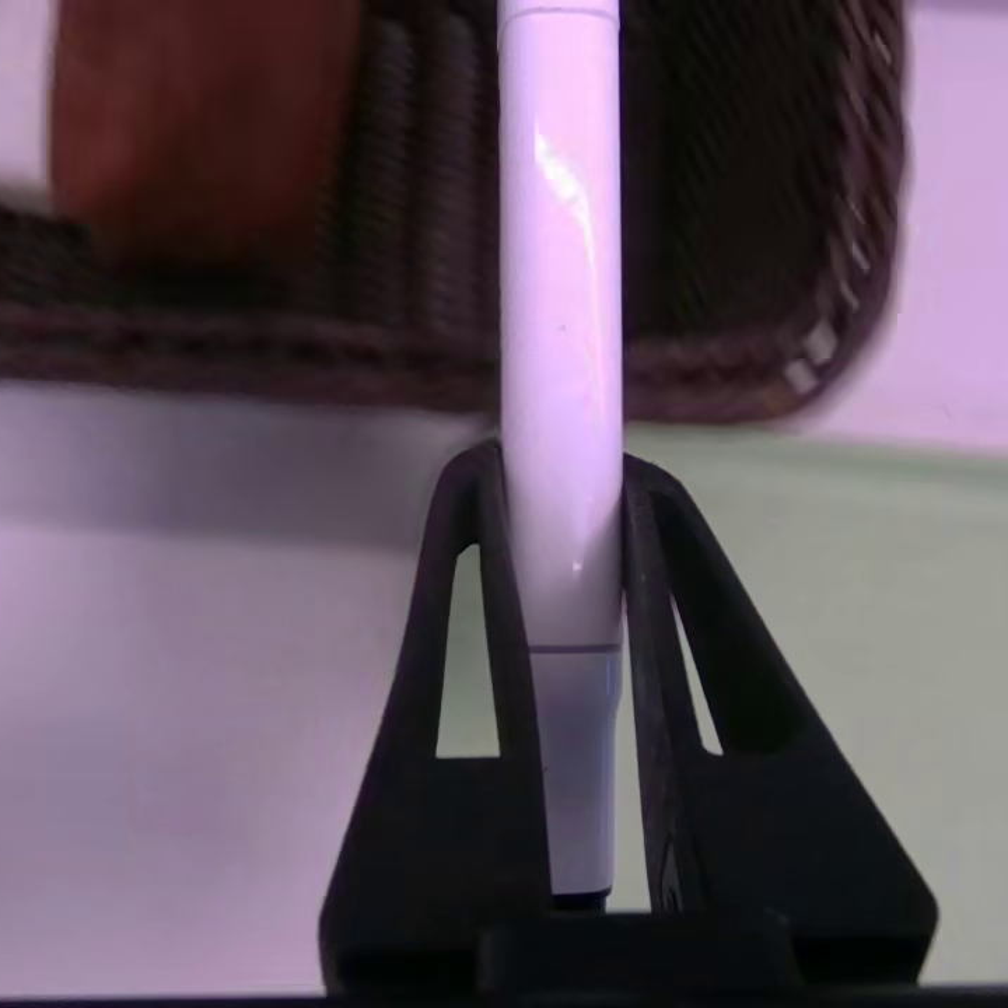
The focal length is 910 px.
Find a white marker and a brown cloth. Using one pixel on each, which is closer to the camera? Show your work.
White marker: pixel (546, 249), depth ≈ 11.6 cm
Brown cloth: pixel (198, 81), depth ≈ 20.5 cm
Comparison: 11.6 < 20.5
Closer: white marker
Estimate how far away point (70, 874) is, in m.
0.245
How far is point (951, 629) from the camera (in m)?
0.253
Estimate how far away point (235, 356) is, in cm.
17.6
